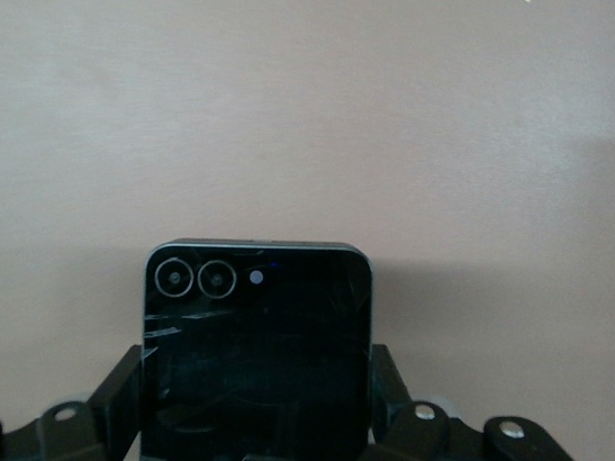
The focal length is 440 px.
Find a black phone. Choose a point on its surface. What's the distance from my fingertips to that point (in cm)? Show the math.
Where the fingertips would meet: at (258, 361), depth ≈ 16.4 cm
Black phone: at (255, 330), depth ≈ 13.8 cm
Ahead = object depth − fingertip depth = 13.8 − 16.4 = -2.6 cm
Right of the fingertips ≈ 0.1 cm
Down from the fingertips ≈ -2.0 cm
Straight-line distance = √(ahead² + right² + down²) = √((-2.6)² + 0.1² + (-2.0)²) = 3.3 cm
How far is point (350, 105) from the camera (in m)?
0.216
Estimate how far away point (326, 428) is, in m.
0.135
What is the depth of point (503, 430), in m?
0.100
